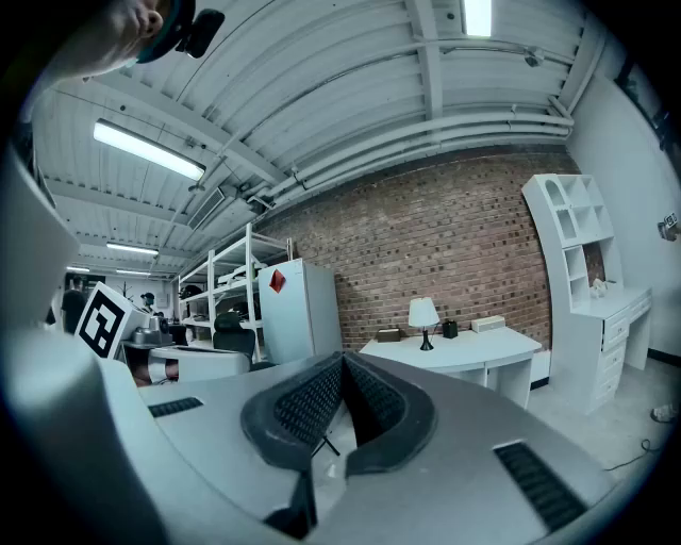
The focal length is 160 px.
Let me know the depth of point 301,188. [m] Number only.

1.73

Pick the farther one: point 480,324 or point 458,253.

point 458,253

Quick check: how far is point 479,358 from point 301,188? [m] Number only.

2.19

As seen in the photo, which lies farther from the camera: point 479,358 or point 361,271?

point 361,271

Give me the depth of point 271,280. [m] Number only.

1.23

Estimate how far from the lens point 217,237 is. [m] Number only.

2.60

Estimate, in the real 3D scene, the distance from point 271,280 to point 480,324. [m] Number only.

1.71

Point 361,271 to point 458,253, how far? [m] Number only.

0.93

